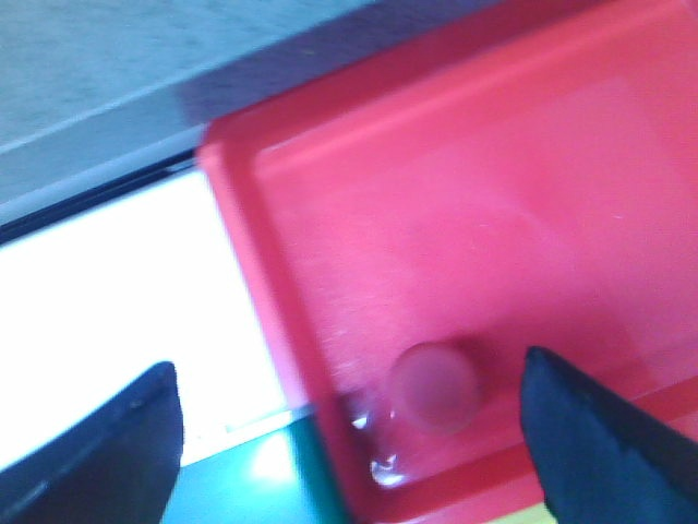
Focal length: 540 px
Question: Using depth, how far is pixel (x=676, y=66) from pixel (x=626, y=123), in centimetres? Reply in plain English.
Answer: Somewhere around 4.6 cm.

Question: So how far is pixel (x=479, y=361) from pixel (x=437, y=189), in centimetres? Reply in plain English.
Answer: Just about 10.1 cm.

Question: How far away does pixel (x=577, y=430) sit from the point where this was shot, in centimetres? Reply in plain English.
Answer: Pixel (x=577, y=430) sits about 9.0 cm away.

